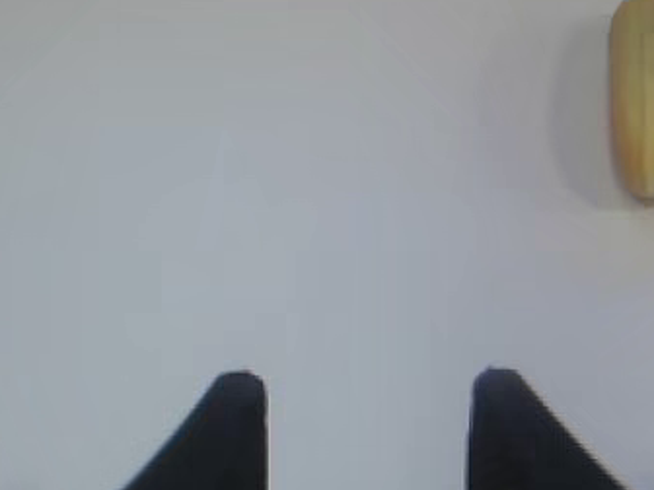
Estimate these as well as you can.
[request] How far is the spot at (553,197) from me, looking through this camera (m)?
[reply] Close to 0.409 m.
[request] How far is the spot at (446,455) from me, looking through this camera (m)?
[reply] Close to 0.347 m.
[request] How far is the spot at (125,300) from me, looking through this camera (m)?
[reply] Close to 0.384 m.
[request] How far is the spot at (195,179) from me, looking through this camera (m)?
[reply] Close to 0.417 m.
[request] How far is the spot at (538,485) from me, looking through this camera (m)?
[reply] Close to 0.091 m.
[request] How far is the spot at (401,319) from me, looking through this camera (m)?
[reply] Close to 0.377 m.
